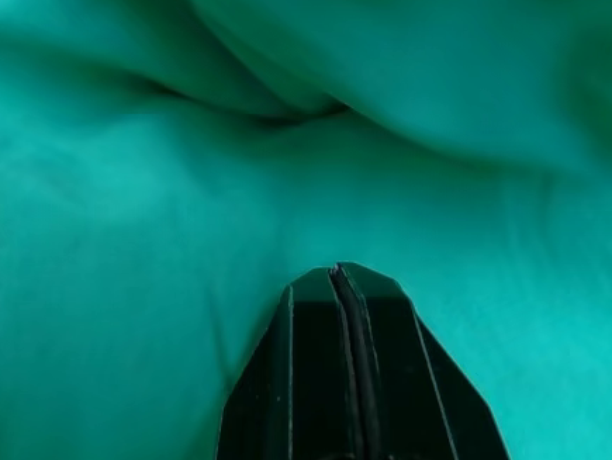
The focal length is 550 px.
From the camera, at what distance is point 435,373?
67mm

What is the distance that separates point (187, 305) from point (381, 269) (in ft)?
0.114

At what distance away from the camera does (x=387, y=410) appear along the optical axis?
6.1 centimetres

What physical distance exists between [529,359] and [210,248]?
0.195 ft

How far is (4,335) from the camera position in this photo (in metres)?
0.080

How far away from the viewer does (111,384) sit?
0.083 meters

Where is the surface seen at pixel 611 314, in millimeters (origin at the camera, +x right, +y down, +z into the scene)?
(58, 16, 104)

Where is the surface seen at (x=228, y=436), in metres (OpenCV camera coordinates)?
(-0.009, 0.024, 0.062)

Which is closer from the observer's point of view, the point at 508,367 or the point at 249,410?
the point at 249,410

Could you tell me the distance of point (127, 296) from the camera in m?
0.090

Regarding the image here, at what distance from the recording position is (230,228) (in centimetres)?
10.4

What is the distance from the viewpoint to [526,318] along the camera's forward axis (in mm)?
100

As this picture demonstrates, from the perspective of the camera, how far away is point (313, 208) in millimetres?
107

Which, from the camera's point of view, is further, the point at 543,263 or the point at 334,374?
the point at 543,263

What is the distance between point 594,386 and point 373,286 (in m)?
0.050

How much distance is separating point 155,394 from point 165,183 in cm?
4.2

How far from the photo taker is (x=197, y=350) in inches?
3.47

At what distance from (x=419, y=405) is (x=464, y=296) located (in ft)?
0.134

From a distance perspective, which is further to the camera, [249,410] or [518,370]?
[518,370]

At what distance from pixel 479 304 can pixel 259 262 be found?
40 millimetres

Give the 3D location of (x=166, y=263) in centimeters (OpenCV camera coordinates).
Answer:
(-2.4, 0.6, 9.6)
